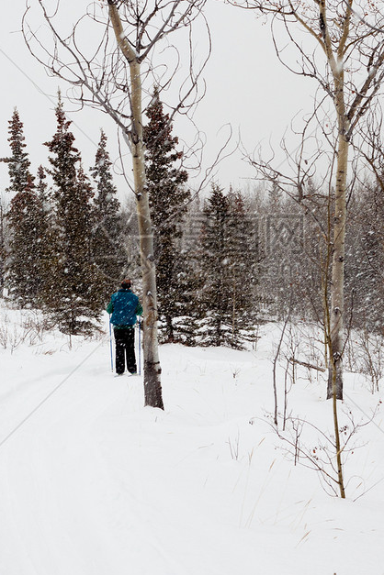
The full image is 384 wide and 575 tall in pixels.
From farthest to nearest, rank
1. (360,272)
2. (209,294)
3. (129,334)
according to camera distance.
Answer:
1. (360,272)
2. (209,294)
3. (129,334)

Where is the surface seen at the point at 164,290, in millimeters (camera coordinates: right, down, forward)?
(-1055, 68, 22887)

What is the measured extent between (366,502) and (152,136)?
1746cm

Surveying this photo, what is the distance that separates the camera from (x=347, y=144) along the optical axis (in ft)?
32.6

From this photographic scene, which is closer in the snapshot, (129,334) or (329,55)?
(329,55)

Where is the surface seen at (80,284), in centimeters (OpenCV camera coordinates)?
(-505, -17, 2652)

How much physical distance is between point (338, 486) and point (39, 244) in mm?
30338

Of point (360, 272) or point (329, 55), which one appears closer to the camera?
point (329, 55)

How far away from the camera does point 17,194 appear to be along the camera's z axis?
35.9 metres

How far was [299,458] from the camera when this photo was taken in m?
6.69

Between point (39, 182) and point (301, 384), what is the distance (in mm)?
30192

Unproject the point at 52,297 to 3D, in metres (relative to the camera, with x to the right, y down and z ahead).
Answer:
(-6.29, 0.41, 26.54)

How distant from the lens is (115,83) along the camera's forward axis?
7.87 m

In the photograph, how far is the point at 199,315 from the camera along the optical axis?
23759mm

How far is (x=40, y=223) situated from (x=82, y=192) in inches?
256

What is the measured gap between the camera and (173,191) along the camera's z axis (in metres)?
22.1

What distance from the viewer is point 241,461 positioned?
244 inches

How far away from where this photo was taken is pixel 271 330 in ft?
127

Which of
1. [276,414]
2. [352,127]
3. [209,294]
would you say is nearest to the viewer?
[276,414]

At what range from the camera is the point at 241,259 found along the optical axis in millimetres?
27901

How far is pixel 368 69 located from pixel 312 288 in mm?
5952

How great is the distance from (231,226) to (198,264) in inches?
110

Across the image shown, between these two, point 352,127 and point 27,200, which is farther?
point 27,200
